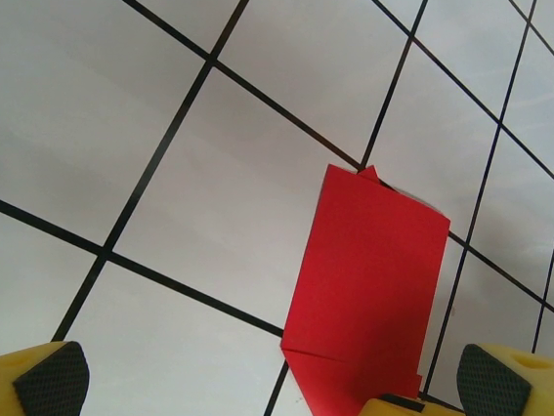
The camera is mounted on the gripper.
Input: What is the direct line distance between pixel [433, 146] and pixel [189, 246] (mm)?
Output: Roughly 171 millimetres in a straight line.
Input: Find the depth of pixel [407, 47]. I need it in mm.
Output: Looks like 248 millimetres.
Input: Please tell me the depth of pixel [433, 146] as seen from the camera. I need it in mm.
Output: Looks like 251 millimetres.
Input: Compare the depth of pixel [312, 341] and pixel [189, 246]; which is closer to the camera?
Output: Pixel [189, 246] is closer.
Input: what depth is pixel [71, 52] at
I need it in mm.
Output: Around 153 millimetres.
